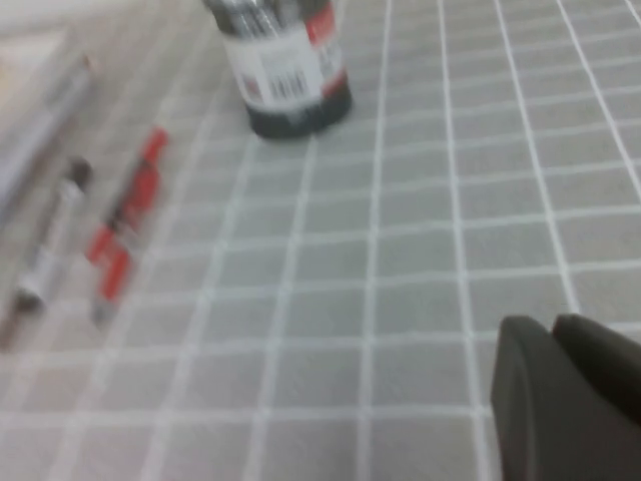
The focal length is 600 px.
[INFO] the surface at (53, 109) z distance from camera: 52.0 cm
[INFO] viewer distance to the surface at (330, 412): 27.3 cm
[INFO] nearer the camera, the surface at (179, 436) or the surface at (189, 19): the surface at (179, 436)
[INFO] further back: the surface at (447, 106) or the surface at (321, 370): the surface at (447, 106)
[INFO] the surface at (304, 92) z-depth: 42.5 cm
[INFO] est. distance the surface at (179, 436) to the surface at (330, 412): 7.2 cm
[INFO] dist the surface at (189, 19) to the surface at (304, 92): 33.5 cm
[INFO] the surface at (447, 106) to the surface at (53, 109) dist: 32.9 cm
